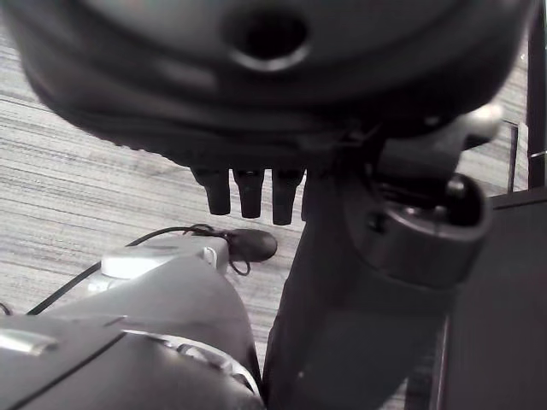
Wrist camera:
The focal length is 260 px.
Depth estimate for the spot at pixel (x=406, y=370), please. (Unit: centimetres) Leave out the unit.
6.9

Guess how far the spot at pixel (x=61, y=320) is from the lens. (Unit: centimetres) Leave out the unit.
8.8

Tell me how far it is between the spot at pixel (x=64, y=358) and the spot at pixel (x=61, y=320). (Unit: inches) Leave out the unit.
1.0

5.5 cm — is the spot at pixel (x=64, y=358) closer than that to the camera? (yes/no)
No.

